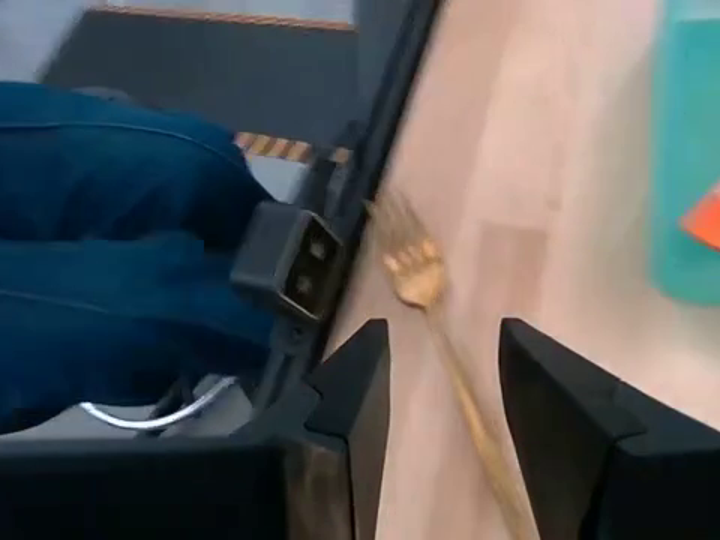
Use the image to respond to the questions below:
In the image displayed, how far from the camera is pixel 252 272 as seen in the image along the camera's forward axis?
21.3cm

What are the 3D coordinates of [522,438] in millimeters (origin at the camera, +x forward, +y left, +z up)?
(88, -30, -31)

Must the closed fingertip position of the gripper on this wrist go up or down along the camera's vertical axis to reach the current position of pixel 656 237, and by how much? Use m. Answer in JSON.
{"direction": "up", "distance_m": 0.034}

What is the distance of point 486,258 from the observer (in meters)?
0.243

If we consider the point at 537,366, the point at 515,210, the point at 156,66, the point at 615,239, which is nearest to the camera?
the point at 537,366

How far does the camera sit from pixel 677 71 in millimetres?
247

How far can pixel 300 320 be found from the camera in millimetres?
239

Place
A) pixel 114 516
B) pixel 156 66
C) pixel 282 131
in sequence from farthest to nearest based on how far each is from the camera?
1. pixel 156 66
2. pixel 282 131
3. pixel 114 516

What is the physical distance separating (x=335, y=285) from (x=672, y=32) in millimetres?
232

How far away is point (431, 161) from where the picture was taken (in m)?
0.275

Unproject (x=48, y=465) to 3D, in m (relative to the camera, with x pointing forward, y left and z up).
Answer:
(0.036, 0.022, -0.014)

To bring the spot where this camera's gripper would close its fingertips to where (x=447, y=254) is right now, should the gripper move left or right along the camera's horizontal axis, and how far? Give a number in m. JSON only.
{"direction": "right", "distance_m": 0.027}

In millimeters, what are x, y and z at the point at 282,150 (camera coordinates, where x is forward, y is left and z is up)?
(1309, 202, 316)

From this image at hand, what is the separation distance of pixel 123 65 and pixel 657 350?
1.824 metres

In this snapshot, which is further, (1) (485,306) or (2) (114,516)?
(1) (485,306)

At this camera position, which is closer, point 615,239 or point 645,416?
point 645,416

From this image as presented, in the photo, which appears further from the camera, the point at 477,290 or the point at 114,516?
the point at 477,290

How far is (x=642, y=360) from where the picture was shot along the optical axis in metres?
0.204

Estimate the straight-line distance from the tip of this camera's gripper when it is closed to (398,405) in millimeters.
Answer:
130

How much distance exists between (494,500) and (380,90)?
0.770 ft

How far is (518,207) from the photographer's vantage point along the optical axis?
247mm

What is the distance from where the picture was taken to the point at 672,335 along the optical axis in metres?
0.203

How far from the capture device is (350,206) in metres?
0.274

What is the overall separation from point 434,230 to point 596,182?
86 millimetres

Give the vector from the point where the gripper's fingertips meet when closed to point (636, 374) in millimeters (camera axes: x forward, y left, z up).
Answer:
(94, -102, -27)

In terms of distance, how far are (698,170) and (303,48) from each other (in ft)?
4.564

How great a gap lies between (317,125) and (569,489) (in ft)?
4.313
